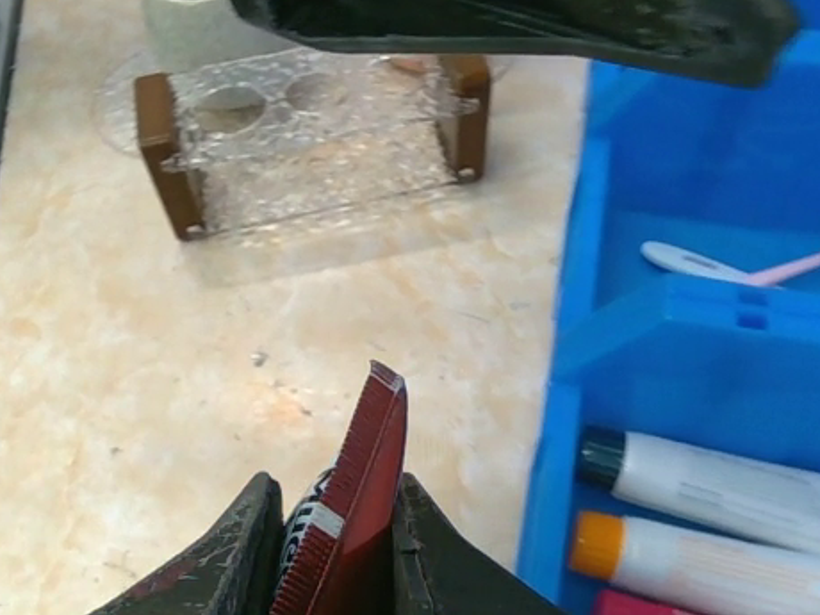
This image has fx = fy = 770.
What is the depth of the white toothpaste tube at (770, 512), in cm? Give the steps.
Physical size ≈ 3.4 cm
Edge pixels: (765, 542), (780, 466)
Size in pixels = √((780 - 765)² + (542 - 466)²) = 77 px
Distance from the camera = focal length · physical size / size in pixels = 770 · 3.4 / 77 = 34.0 cm
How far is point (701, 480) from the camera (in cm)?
33.8
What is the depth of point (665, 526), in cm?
32.9
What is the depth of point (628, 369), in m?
0.316
